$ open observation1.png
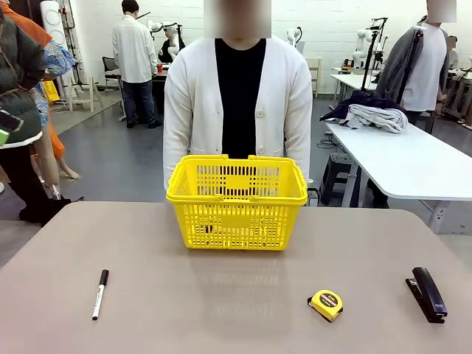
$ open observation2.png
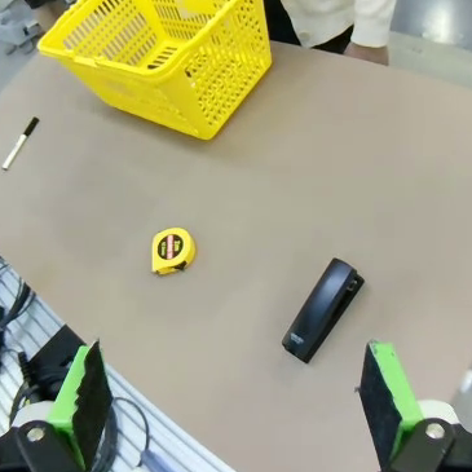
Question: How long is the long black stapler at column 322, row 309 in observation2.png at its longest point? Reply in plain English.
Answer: Looks like 114 mm.

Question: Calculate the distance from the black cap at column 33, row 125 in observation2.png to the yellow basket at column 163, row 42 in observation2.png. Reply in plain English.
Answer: It comes to 337 mm.

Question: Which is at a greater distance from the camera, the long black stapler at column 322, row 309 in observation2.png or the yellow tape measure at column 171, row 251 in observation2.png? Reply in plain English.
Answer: The yellow tape measure, by depth.

